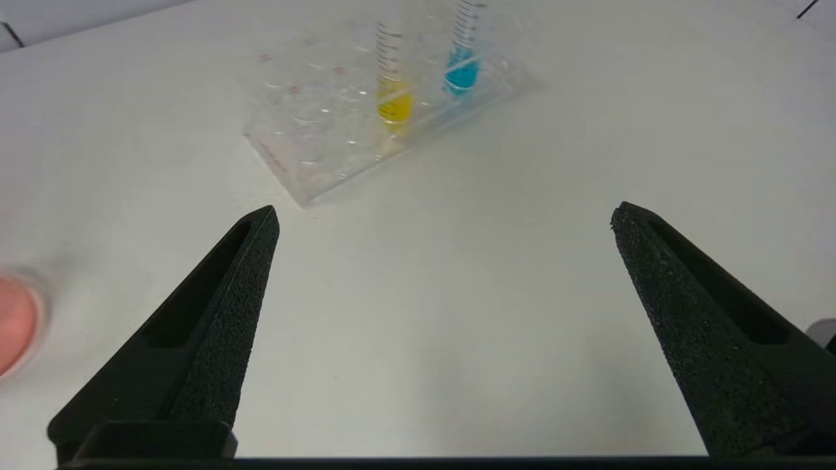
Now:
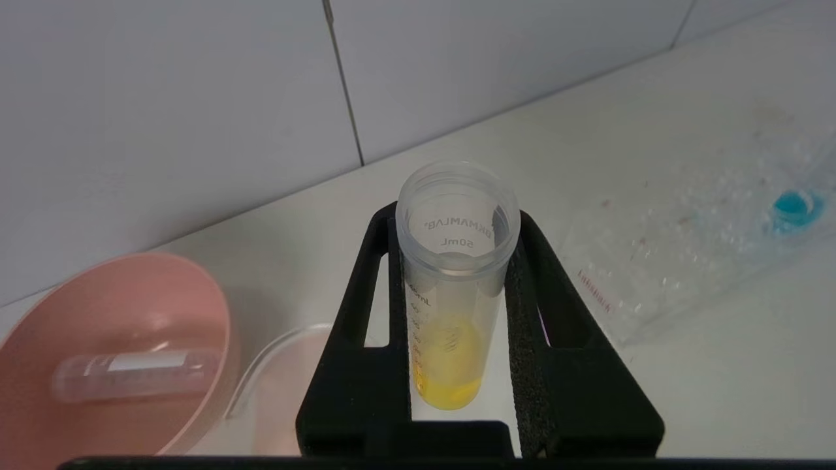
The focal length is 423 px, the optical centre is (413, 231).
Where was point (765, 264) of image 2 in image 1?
[450, 133]
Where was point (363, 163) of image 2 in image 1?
[24, 47]
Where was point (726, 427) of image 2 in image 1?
[394, 272]
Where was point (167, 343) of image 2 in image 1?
out of view
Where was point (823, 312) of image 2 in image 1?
[488, 169]
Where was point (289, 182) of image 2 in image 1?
out of view
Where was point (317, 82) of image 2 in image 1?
out of view
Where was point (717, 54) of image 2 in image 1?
out of view
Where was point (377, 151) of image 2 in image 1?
[39, 30]
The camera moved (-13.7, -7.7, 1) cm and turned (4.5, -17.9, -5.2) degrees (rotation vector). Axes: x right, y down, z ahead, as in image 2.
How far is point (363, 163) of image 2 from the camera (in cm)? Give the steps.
In image 1: (24, 47)
Lens distortion: small
Without the rotation = (24, 47) rotated by (-4.5, 17.9, 5.2) degrees = (237, 93)
Disparity in x = 237 - 363 = -126 px
Pixels from centre = 237 - 413 = -176 px
Depth = (focal length · move right - pixels from centre · move ahead) / disparity = (423 · (-13.7) - (-176) · 1) / (-126) = (-5795.1 - (-176)) / (-126) = -5619.1 / (-126) = 44.6 cm
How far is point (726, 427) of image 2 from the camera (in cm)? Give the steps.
In image 1: (394, 272)
Lens distortion: small
Without the rotation = (394, 272) rotated by (-4.5, 17.9, 5.2) degrees = (524, 312)
Disparity in x = 524 - 726 = -202 px
Pixels from centre = 524 - 413 = 111 px
Depth = (focal length · move right - pixels from centre · move ahead) / disparity = (423 · (-13.7) - 111 · 1) / (-202) = (-5795.1 - 111) / (-202) = -5906.1 / (-202) = 29.2 cm
